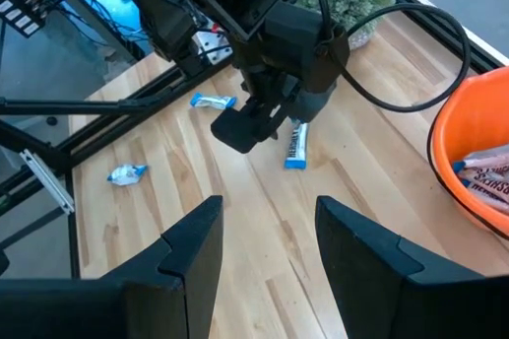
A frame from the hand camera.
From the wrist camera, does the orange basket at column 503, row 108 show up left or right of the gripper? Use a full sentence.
In this image, the orange basket sits on the gripper's right.

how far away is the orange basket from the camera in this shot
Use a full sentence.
Seen from the camera, the orange basket lies at a depth of 13 inches.

